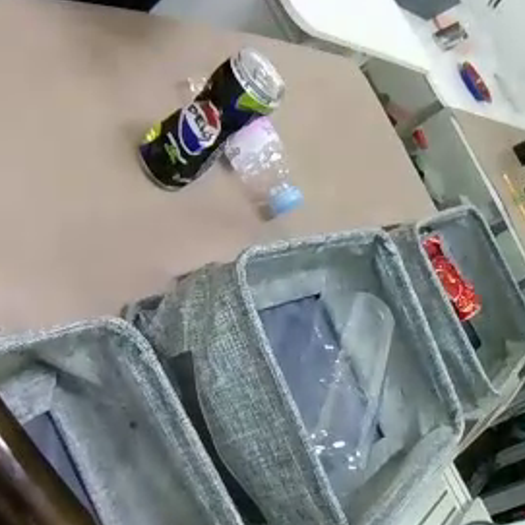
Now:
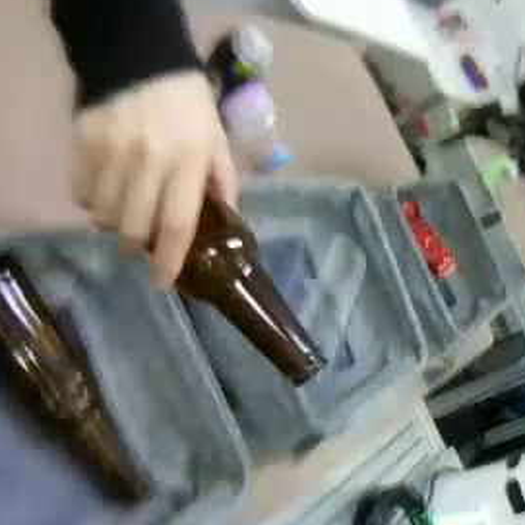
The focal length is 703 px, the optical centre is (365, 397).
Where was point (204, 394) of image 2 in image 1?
[225, 523]
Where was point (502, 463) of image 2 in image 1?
out of view
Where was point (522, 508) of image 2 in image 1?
out of view
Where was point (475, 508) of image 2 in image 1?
out of view
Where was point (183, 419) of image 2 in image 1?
out of view
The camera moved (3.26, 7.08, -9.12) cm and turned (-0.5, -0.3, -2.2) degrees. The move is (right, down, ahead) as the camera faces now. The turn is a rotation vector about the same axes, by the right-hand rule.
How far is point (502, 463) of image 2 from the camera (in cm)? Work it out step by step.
Match in image 1: out of view, so can't triangulate
Depth by eye ≈ 108.6 cm
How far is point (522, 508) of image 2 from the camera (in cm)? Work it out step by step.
Match in image 1: out of view, so can't triangulate
Depth by eye ≈ 101.9 cm
